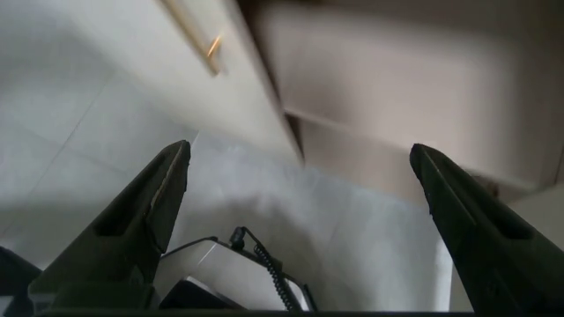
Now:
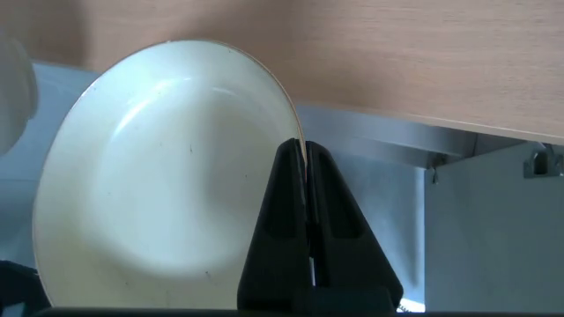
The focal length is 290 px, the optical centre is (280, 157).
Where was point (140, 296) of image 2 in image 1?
out of view
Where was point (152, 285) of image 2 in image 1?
out of view
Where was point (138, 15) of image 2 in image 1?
out of view
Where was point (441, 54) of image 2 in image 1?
out of view
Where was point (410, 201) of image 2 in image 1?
[433, 265]
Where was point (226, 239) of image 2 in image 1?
out of view
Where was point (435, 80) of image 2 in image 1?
out of view
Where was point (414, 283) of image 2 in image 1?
out of view
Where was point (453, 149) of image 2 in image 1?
[525, 181]
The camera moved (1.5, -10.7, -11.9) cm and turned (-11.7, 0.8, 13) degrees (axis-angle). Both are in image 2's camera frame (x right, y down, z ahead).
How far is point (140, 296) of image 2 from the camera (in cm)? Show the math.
In image 1: out of view, so can't triangulate
Depth ≈ 15.4 cm
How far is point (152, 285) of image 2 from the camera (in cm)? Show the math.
In image 1: out of view, so can't triangulate
Depth ≈ 15.8 cm
